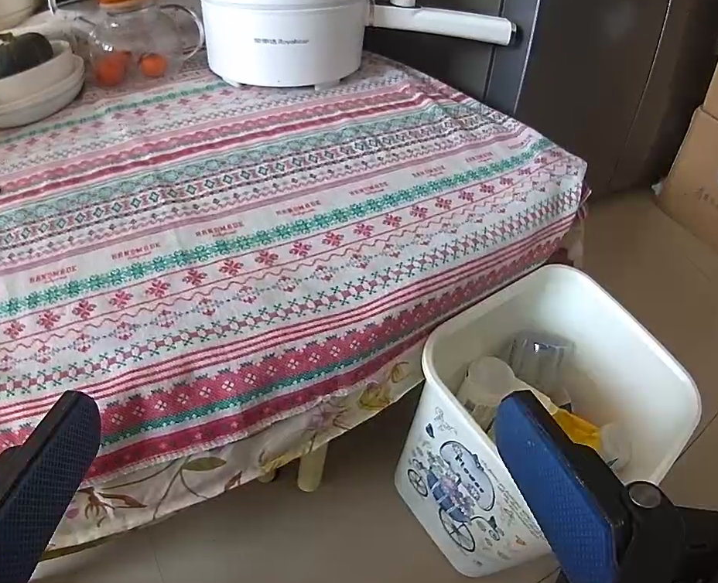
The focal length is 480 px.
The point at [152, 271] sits 0.326 m from the camera.
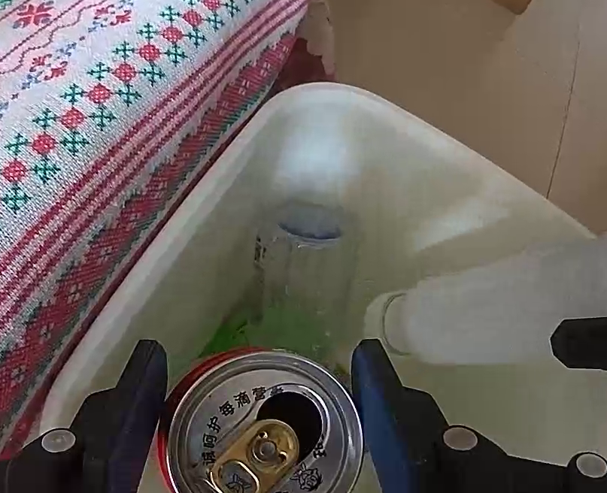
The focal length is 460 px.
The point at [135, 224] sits 0.138 m from the camera.
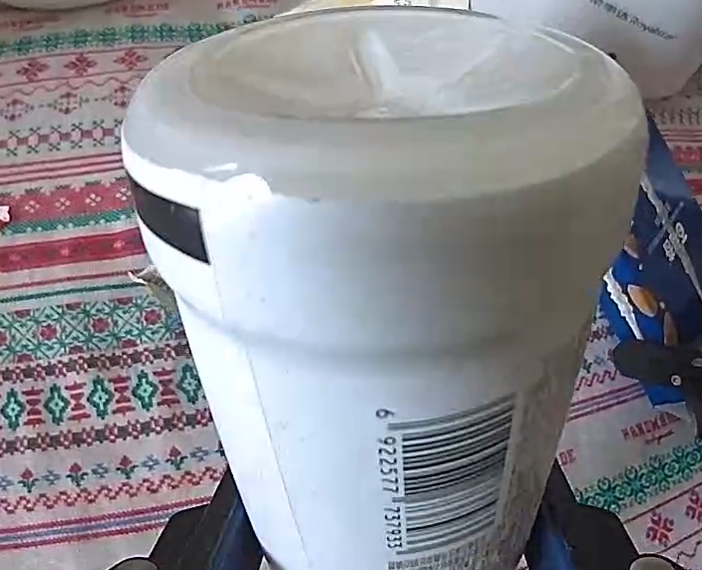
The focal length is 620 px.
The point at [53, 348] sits 0.219 m from the camera.
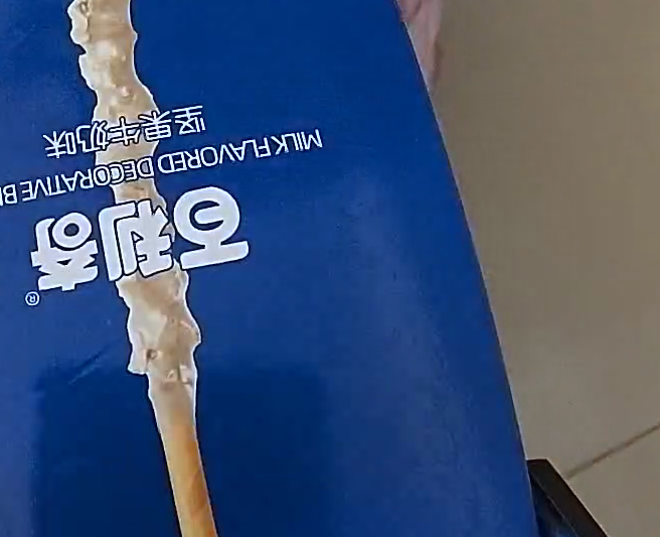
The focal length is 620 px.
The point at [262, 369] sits 0.092 m from the camera.
